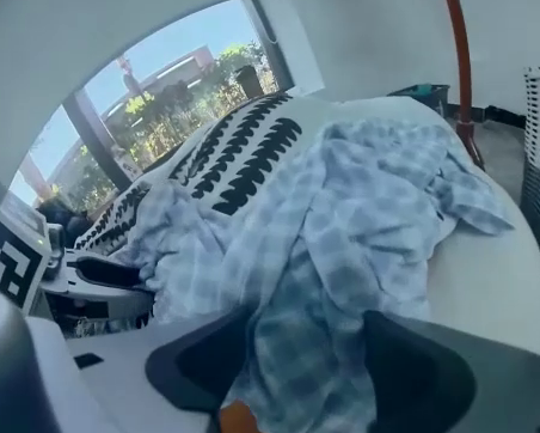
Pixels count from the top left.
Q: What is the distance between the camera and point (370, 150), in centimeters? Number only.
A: 14.0
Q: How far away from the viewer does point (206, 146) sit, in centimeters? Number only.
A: 31.0
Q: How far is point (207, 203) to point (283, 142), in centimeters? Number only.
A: 12.5
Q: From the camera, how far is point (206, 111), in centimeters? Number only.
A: 85.1
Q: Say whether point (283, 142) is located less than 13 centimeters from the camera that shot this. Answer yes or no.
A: No.
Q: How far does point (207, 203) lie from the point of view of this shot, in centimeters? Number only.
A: 21.5
